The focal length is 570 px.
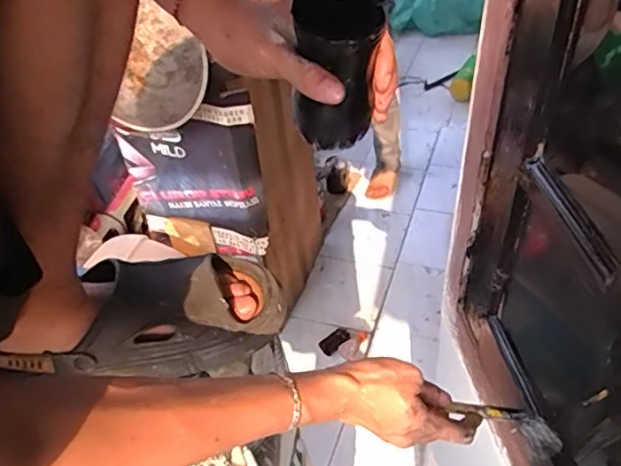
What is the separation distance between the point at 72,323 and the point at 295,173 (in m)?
1.395

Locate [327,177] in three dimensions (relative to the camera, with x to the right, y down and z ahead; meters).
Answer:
(0.073, -0.222, 2.371)

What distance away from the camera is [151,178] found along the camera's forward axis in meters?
1.536

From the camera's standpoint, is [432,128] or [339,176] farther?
[432,128]

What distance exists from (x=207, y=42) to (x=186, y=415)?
0.855ft

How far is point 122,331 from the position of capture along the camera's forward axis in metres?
0.502

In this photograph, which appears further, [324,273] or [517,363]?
[324,273]

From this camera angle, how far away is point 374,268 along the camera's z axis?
2051 millimetres

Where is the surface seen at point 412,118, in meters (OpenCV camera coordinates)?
(0.503, -0.556, 2.831)

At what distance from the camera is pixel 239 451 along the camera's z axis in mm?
471

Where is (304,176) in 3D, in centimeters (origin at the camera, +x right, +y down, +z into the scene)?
(-1.7, -18.1, 190.7)

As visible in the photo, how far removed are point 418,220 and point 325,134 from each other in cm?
183.1

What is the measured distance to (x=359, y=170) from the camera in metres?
2.476

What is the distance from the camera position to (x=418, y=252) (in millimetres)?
2084

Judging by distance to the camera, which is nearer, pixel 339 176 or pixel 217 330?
pixel 217 330

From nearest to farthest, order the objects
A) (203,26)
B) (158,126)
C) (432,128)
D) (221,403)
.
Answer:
(221,403) → (203,26) → (158,126) → (432,128)

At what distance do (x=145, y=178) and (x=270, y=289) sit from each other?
107.2 cm

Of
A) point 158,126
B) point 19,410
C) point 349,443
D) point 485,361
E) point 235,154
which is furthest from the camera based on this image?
point 349,443

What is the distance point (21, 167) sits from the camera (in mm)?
370

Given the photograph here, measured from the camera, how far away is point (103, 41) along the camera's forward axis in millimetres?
361

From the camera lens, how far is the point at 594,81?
5.812 ft

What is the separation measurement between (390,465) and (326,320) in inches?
21.38

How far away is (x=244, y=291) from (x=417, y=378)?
187mm
